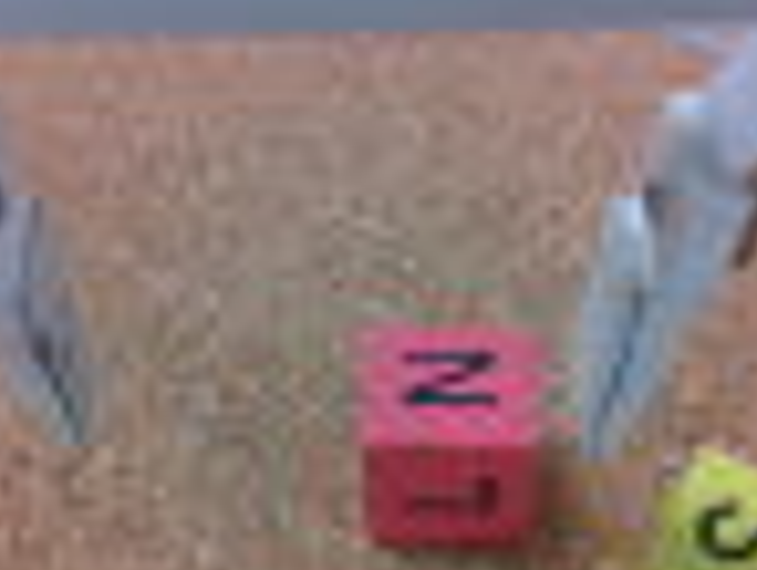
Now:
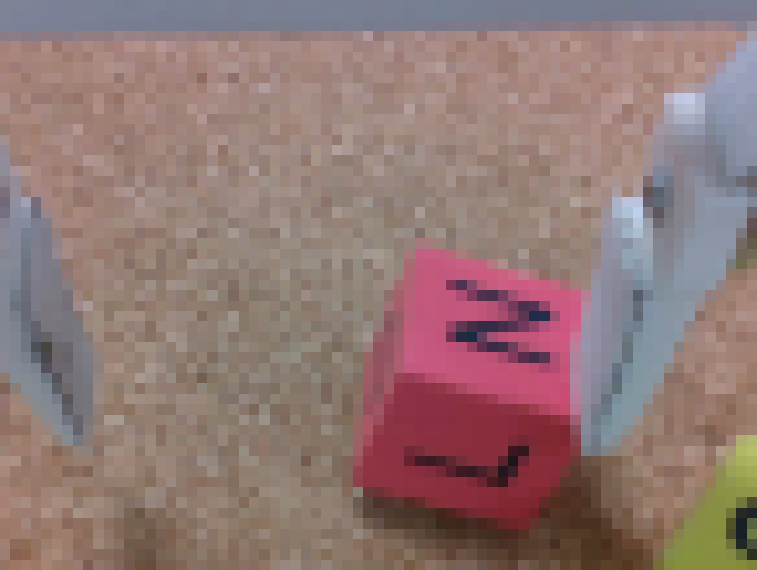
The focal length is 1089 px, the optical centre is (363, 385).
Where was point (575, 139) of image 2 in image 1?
[543, 176]
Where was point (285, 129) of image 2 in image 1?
[279, 197]
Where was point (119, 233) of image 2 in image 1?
[143, 313]
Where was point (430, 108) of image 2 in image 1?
[408, 162]
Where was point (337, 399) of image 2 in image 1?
[353, 443]
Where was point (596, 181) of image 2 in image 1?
[565, 213]
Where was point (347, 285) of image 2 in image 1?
[351, 337]
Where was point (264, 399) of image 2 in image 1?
[289, 450]
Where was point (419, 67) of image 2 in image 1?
[395, 123]
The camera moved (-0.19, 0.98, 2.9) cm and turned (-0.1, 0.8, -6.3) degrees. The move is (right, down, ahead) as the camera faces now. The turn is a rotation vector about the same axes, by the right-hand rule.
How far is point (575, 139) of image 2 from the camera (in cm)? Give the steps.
In image 1: (543, 176)
Lens distortion: small
Without the rotation = (543, 176) rotated by (0.1, -0.8, 6.3) degrees = (549, 195)
Parallax in y = 195 − 139 = 56 px
Pixels from centre = 195 − 385 = -190 px
Depth = (focal length × move down − pixels from centre × move ahead) / parallax = (1089 × 0.98 − (-190) × 2.9) / 56 = (1067.22 − (-551)) / 56 = 1618.22 / 56 = 28.9 cm
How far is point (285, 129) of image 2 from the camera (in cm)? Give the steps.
In image 1: (279, 197)
Lens distortion: small
Without the rotation = (279, 197) rotated by (0.1, -0.8, 6.3) degrees = (285, 186)
Parallax in y = 186 − 129 = 57 px
Pixels from centre = 186 − 385 = -199 px
Depth = (focal length × move down − pixels from centre × move ahead) / parallax = (1089 × 0.98 − (-199) × 2.9) / 57 = (1067.22 − (-577.1)) / 57 = 1644.32 / 57 = 28.8 cm
